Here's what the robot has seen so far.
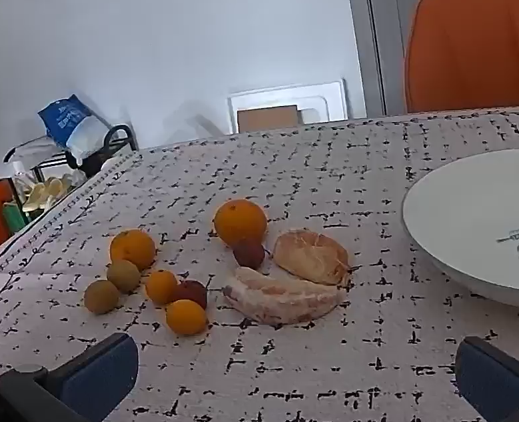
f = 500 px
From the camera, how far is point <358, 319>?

Approximately 11.7 in

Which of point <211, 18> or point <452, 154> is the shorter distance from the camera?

Point <452, 154>

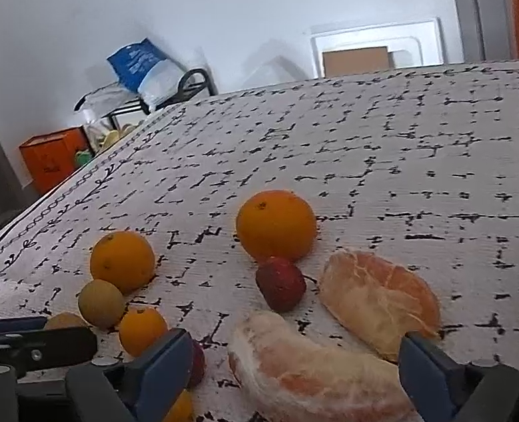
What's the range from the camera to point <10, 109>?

Approximately 100.9 in

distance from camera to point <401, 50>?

Approximately 63.1 in

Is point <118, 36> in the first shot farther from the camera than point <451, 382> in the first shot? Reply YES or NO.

YES

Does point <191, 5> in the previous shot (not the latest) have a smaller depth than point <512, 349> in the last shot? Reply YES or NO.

NO

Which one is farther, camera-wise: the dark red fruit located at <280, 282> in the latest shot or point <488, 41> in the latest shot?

Point <488, 41> in the latest shot

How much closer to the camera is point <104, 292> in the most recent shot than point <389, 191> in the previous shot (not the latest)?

7.2 in

